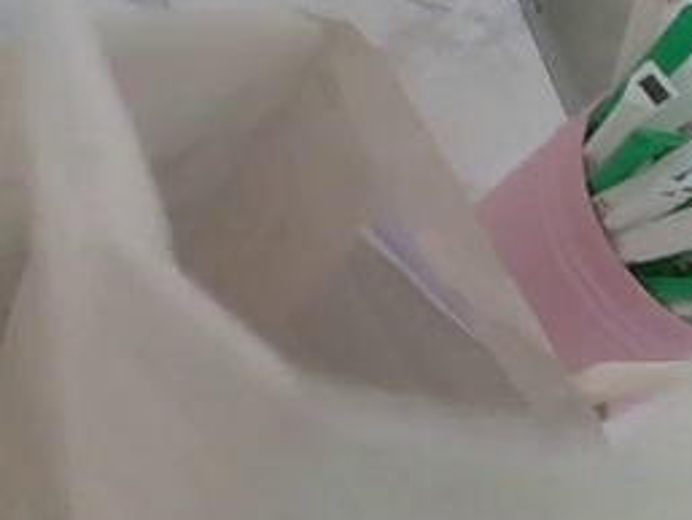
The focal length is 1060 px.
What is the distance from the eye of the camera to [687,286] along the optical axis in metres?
0.331

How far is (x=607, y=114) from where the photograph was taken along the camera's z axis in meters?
0.353

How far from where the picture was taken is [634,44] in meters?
0.360

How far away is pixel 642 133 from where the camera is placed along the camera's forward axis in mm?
325

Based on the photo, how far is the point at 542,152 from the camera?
380 mm
